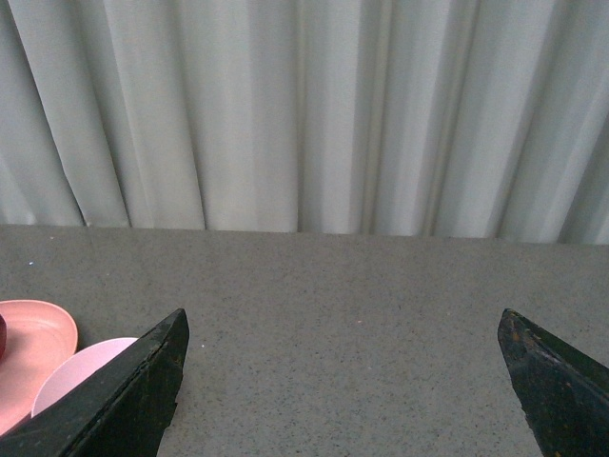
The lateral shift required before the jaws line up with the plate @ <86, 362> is 232 millimetres left.
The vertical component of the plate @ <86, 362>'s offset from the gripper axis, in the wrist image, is 236 millimetres down.
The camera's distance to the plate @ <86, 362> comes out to 383 millimetres.
